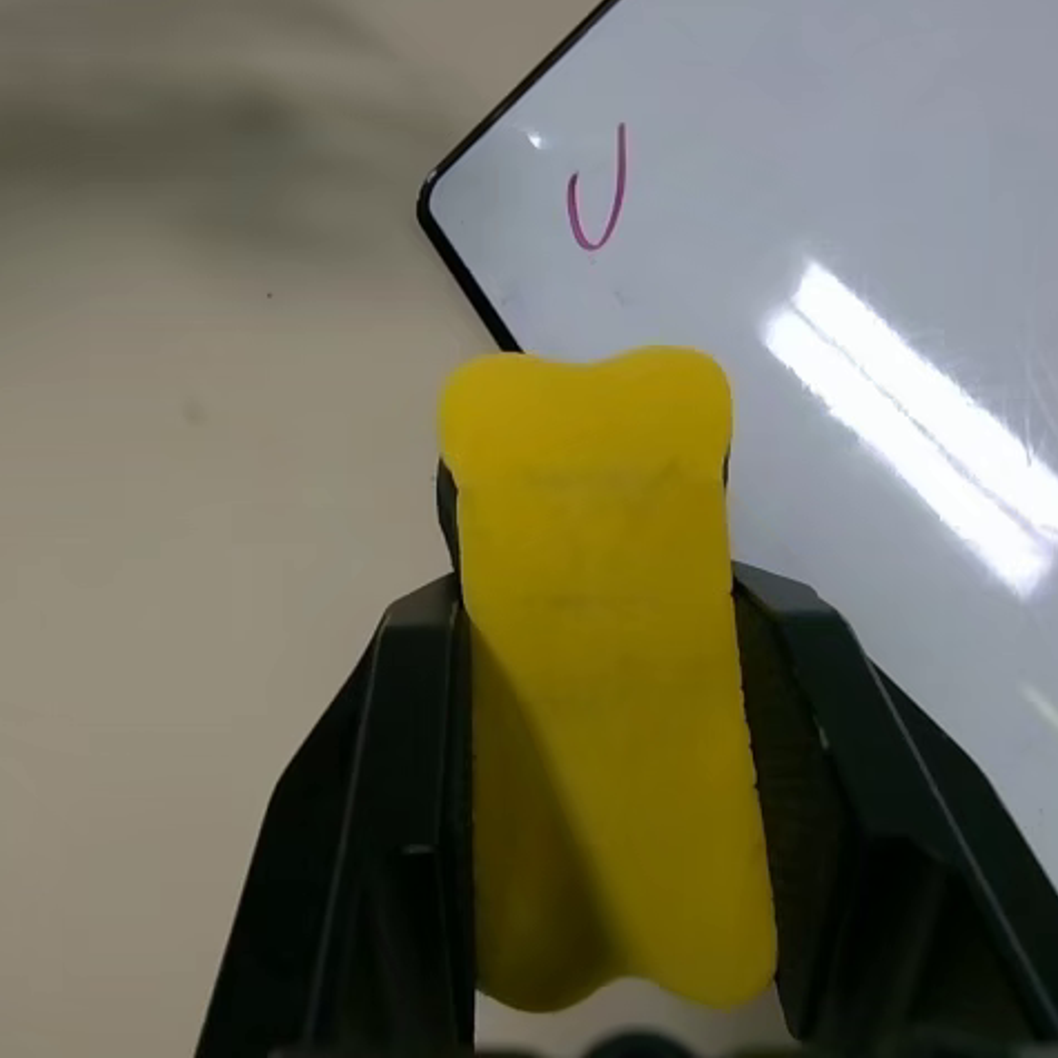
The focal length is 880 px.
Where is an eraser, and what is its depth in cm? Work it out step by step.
Location: (602, 660)
Edge pixels: (584, 364), (629, 977)
Span in pixels = √((629 - 584)² + (977 - 364)²) = 615 px
True span ≈ 5.9 cm
Distance = focal length × true span / span in pixels = 880 × 5.9 / 615 = 8.4 cm
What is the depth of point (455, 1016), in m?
0.069
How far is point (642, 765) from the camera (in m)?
0.078
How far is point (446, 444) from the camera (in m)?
0.091
